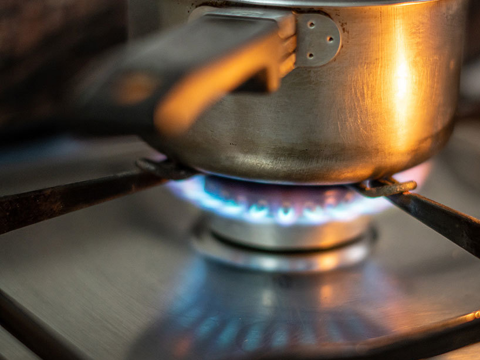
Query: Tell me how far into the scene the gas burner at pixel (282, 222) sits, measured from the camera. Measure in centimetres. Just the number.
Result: 37.1
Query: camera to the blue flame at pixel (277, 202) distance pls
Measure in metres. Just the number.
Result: 0.369
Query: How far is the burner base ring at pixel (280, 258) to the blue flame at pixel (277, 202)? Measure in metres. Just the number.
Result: 0.025
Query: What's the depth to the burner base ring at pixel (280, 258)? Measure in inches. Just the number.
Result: 15.0
